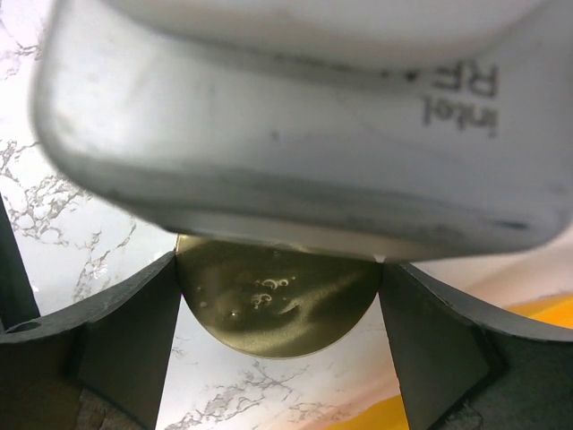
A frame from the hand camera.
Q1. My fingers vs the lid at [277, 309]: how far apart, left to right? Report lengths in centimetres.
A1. 0.1 cm left

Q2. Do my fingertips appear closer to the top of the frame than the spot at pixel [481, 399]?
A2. yes

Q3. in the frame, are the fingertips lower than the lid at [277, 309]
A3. no

